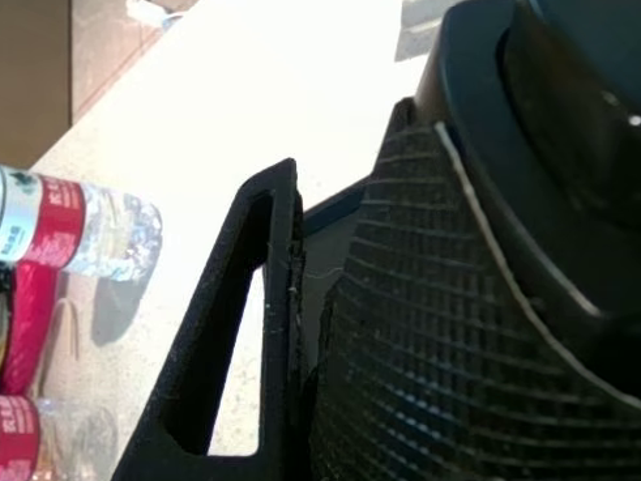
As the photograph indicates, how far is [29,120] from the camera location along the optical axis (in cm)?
254.6

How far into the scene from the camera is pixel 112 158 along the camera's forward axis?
2.278ft

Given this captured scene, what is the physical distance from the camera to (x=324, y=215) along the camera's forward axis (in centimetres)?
46.8

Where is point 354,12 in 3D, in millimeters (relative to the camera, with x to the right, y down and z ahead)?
(20, -135, 502)

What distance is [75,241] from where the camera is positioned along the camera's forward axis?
0.57 meters

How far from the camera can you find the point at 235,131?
22.53 inches

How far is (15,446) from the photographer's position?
559mm

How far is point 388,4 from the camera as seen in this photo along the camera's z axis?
0.48 meters

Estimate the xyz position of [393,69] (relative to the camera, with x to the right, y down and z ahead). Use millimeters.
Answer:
(40, -94, 467)

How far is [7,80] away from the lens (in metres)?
2.54

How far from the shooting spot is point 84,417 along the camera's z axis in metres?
0.61

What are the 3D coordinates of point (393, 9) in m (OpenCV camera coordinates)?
(0.041, -0.130, 0.477)

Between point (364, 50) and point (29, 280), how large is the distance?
14.38 inches
